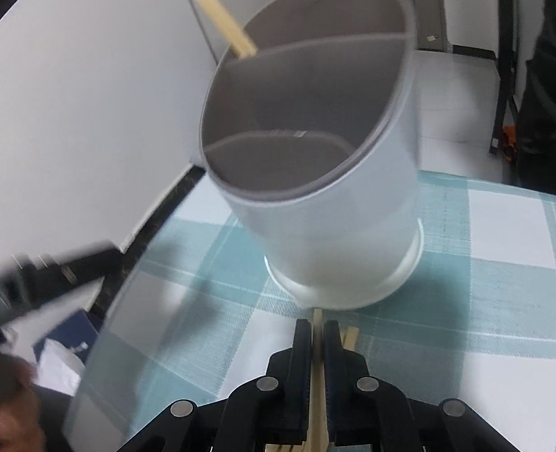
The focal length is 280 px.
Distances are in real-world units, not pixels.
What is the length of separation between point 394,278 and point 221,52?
1337 millimetres

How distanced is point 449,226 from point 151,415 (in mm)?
273

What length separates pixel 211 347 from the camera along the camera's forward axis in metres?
0.19

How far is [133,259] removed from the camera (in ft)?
3.17

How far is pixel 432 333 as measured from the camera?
14.0 centimetres

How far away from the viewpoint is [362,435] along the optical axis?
0.06 m

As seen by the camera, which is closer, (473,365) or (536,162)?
(473,365)

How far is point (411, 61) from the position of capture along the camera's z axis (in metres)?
0.08

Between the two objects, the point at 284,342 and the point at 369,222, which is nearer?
the point at 369,222

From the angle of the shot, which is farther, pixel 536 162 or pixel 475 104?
pixel 475 104

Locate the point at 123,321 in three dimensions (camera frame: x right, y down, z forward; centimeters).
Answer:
(-15.4, 8.6, 23.0)

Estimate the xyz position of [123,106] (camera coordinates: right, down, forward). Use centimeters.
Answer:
(-56.6, -43.8, 82.6)

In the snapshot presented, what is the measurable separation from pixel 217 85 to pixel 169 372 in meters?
0.20

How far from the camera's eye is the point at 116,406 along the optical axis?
172 mm

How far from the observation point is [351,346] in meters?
0.15

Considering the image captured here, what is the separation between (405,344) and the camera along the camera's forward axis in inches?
5.59

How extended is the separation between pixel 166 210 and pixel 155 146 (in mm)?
259
